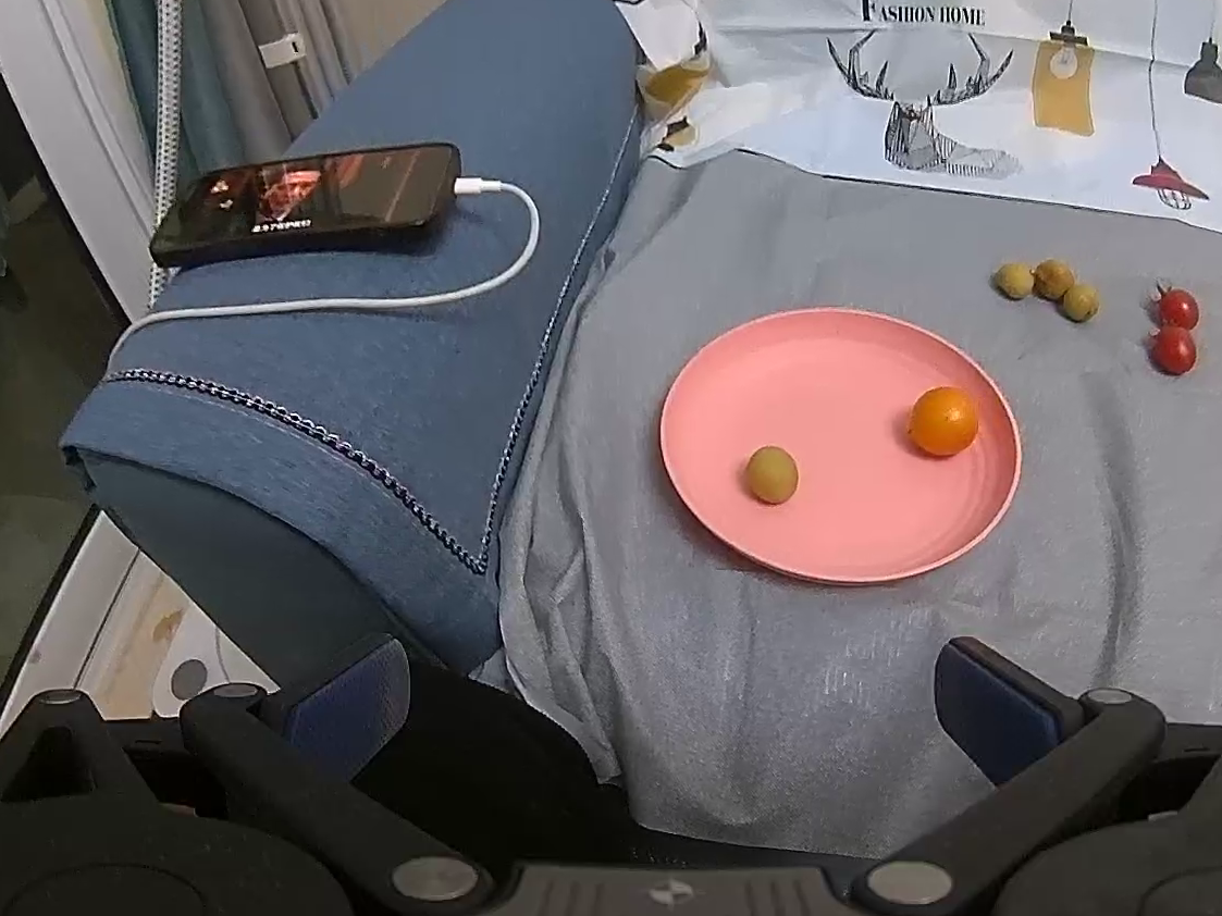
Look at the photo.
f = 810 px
Q: Which is more compact in actual size, the pink plate at (822, 385) or the orange at (943, 420)?
A: orange
Q: The blue cushion at (381, 434) is staying where it is; to get the pink plate at (822, 385) there, must it go farther from the camera or closer to it?
A: closer
Q: Going by the photo, to move the pink plate at (822, 385) to where the blue cushion at (381, 434) is, would you go right or left?
A: left
Q: In the frame, is the blue cushion at (381, 434) to the right or to the left of the yellow-green fruit at (774, 473)?
A: left
